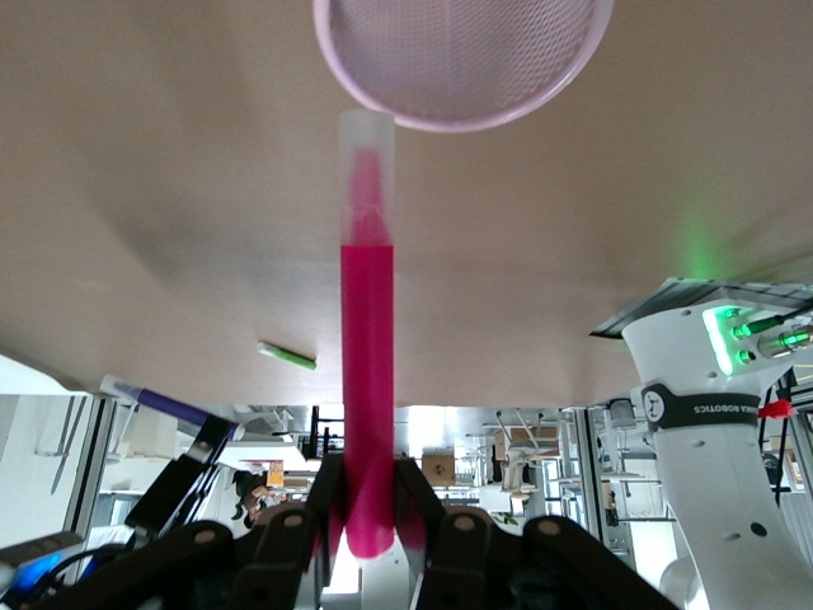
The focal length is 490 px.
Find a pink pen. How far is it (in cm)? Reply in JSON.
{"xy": [369, 132], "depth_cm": 14.1}
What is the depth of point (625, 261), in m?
0.499
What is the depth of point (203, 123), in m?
0.321
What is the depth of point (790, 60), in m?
0.274
